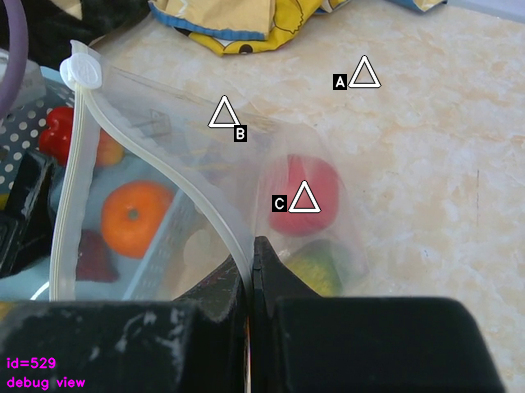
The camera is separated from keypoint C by 0.329 m.
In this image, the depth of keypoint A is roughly 0.405 m.
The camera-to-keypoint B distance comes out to 0.390 m.
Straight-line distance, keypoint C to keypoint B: 0.149 m.
